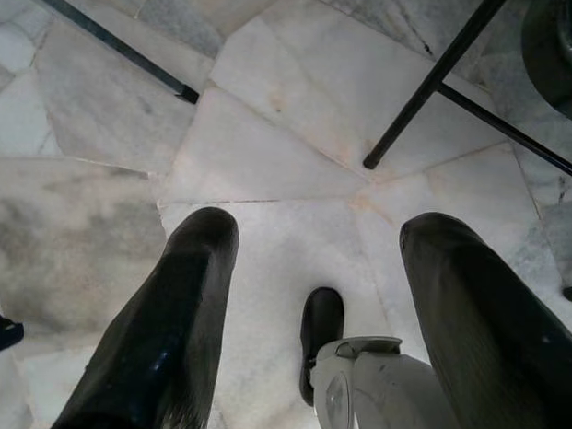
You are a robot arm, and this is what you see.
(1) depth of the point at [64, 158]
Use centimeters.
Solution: About 68.2 cm from the camera.
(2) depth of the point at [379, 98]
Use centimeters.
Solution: About 67.9 cm from the camera.
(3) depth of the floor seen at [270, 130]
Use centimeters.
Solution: About 67.8 cm from the camera.
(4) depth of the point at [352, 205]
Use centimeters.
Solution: About 66.2 cm from the camera.
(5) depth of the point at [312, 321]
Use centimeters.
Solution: About 60.4 cm from the camera.
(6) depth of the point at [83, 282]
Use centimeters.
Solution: About 66.7 cm from the camera.
